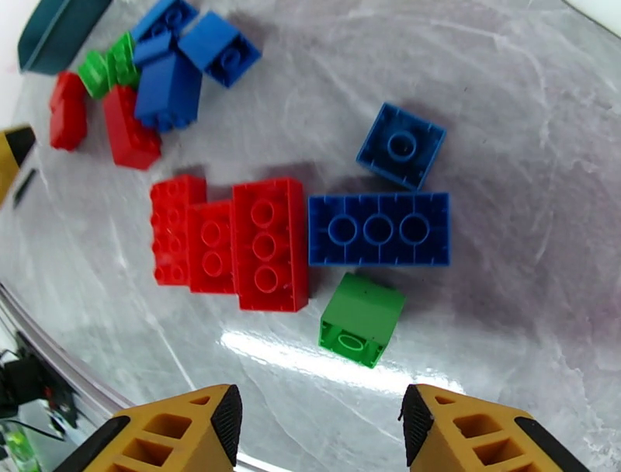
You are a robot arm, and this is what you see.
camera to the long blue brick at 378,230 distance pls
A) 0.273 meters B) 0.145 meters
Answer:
B)
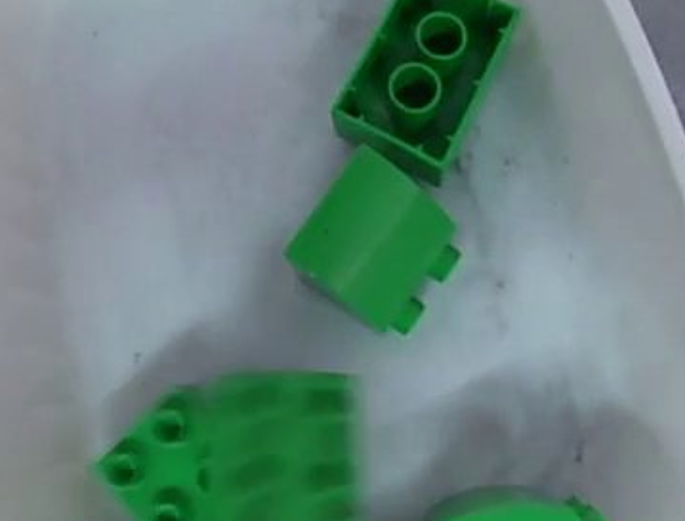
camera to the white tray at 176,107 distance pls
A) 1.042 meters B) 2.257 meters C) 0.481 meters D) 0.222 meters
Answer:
D)
